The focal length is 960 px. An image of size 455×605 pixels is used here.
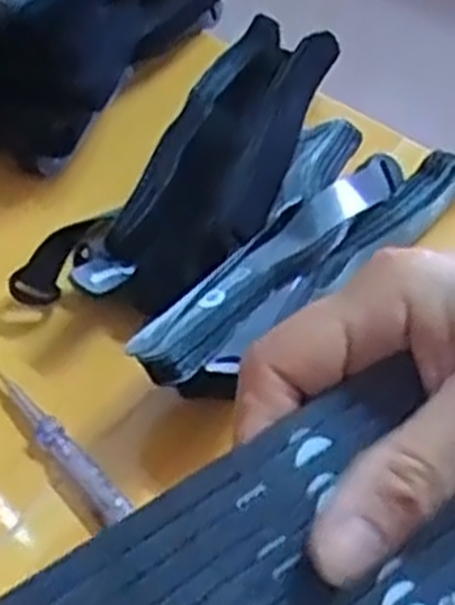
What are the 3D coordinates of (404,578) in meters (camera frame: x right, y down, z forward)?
(0.044, 0.067, 0.245)

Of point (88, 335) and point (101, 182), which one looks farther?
point (101, 182)

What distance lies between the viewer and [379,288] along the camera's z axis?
25.2cm

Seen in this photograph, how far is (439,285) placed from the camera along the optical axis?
24.9 cm

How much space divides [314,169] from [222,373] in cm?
14.4

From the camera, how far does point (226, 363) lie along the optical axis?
0.424m

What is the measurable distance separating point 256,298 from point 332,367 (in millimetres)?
199

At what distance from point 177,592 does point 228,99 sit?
1.183 ft

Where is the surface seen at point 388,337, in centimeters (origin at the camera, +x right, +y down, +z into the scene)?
(4.2, 0.9, 25.0)

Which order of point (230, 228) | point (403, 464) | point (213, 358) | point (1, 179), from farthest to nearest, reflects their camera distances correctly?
point (1, 179) > point (230, 228) > point (213, 358) > point (403, 464)

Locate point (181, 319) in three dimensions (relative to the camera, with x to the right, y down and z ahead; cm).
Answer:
(-2.1, 0.7, 43.4)

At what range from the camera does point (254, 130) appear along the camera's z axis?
55.1 cm

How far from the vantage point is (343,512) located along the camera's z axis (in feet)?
0.772

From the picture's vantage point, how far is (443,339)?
0.808ft

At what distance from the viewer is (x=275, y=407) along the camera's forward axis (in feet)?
0.829

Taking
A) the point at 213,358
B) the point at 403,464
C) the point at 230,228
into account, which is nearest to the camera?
the point at 403,464

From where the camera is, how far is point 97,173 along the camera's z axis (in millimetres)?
567

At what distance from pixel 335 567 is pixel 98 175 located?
0.375 metres

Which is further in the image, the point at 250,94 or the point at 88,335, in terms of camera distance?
the point at 250,94

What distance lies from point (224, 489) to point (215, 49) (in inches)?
17.55

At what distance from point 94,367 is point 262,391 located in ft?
0.844

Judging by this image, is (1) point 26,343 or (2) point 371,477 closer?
(2) point 371,477

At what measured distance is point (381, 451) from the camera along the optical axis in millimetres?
239
